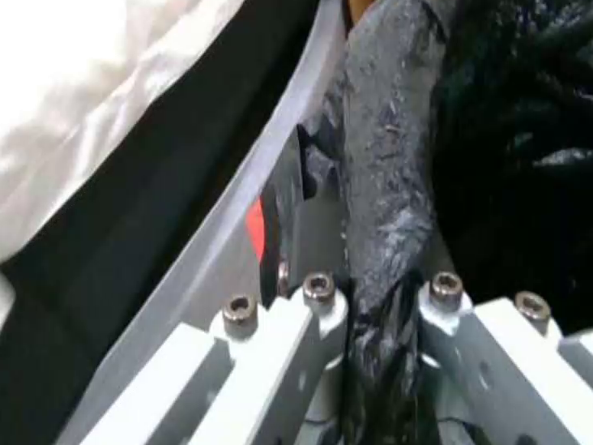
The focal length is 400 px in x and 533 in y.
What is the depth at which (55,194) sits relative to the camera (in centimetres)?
32.7

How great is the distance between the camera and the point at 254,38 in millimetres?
581

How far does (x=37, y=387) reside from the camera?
353 mm

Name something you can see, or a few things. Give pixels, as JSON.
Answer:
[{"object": "wrinkly black bag", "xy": [385, 171]}]

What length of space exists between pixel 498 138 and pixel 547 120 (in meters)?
0.022

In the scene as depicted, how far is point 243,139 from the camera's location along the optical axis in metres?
0.557

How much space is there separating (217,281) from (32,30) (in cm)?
26.2

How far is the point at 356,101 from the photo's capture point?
0.117 m

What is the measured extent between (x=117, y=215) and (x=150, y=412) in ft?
1.206

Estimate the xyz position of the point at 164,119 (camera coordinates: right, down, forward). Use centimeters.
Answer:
(-14.4, -8.5, 43.9)

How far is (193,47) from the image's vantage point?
453 millimetres

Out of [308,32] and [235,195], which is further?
[308,32]

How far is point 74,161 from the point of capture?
33.6cm

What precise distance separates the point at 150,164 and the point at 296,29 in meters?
0.380

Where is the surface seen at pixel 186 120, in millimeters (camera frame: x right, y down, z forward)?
(-128, -90, 466)

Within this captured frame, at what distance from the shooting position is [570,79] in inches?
6.66

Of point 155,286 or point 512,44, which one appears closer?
point 512,44

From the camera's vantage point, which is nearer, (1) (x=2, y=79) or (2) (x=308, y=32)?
(1) (x=2, y=79)
